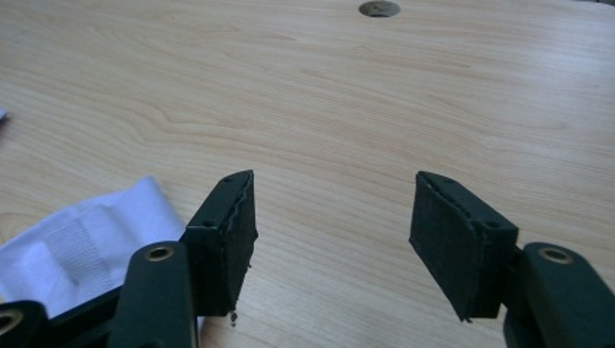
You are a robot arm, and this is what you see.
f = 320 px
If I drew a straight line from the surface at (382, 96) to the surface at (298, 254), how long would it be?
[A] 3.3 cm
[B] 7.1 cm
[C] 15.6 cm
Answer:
C
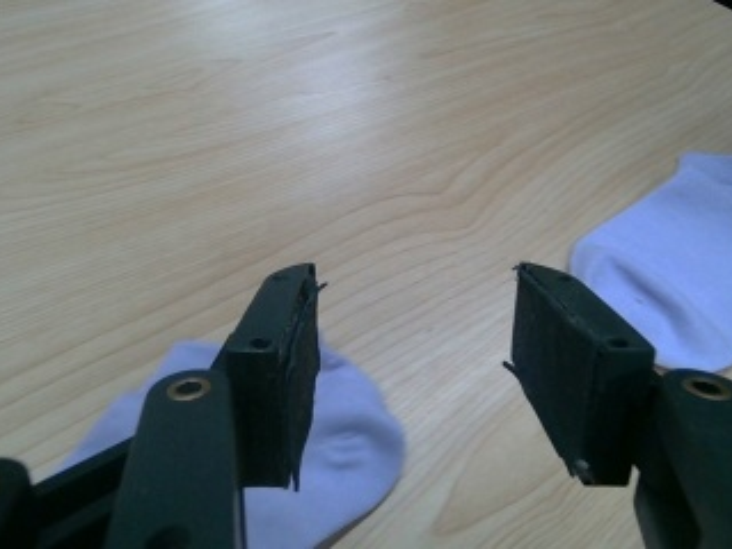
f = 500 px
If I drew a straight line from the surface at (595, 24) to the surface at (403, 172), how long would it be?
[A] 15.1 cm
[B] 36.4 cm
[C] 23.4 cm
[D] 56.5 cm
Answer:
C
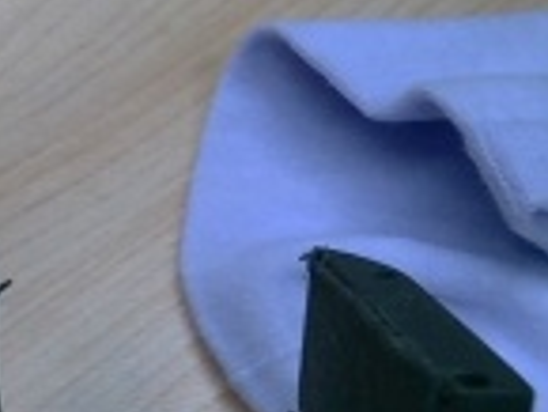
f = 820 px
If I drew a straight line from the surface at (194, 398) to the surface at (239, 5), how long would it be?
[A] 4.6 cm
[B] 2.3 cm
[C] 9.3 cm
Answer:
C
